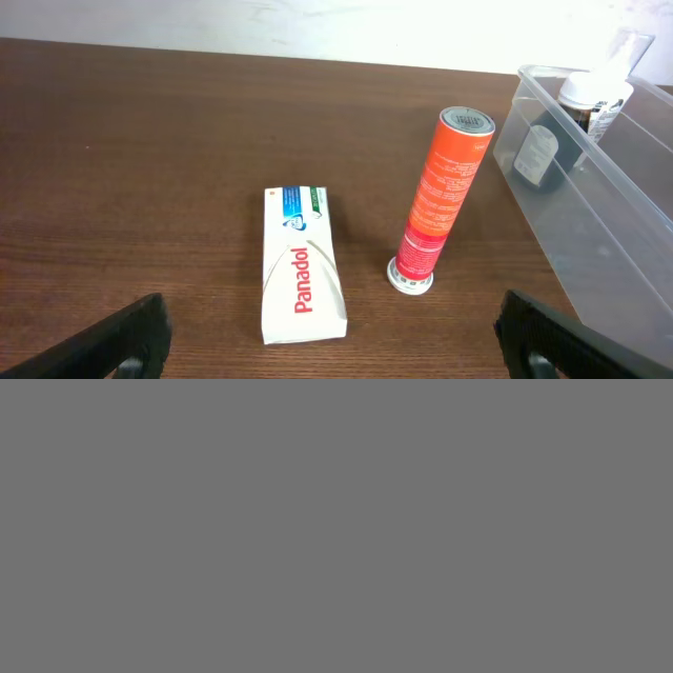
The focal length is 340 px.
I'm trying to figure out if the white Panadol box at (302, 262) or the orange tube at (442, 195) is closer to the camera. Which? The orange tube.
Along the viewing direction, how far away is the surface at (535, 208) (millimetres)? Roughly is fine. 312 mm.
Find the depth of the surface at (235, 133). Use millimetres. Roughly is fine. 386 mm.
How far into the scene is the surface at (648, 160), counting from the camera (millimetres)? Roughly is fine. 326 mm.
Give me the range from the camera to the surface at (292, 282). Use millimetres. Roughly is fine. 217 mm.
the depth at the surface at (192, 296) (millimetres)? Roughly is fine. 235 mm.
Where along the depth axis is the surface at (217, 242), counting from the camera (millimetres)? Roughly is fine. 271 mm.
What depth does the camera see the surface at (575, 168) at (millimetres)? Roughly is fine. 262 mm.
